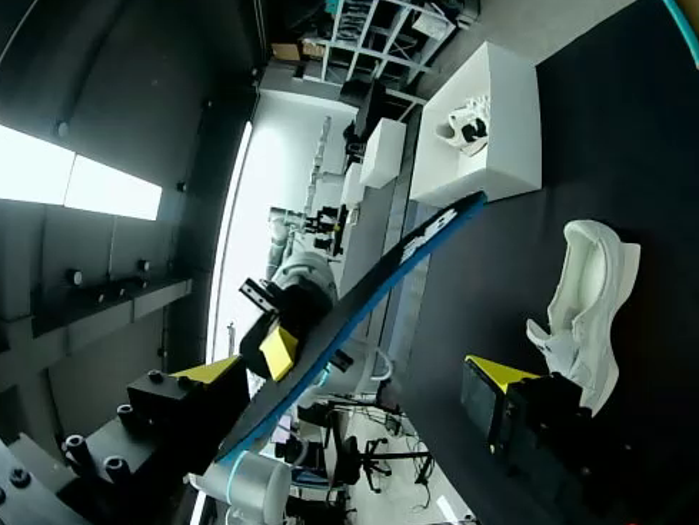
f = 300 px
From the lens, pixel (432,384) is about 0.78 m away.
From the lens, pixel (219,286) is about 4.65 m away.
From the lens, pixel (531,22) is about 1.34 m away.
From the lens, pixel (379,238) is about 1.66 m away.
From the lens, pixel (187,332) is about 4.61 m away.
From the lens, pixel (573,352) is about 0.26 m away.
